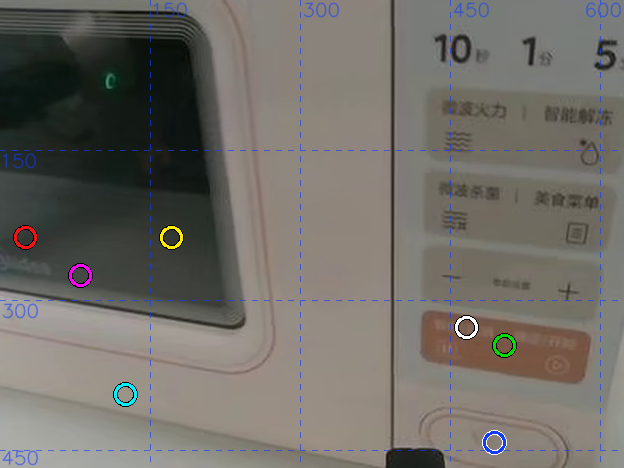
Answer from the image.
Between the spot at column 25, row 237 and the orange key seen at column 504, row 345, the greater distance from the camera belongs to the spot at column 25, row 237.
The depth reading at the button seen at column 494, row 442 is 23cm.
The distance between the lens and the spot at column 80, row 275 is 28cm.
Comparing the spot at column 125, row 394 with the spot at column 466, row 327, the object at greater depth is the spot at column 125, row 394.
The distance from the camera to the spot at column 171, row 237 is 25cm.
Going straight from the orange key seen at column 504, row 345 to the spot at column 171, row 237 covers 13cm.
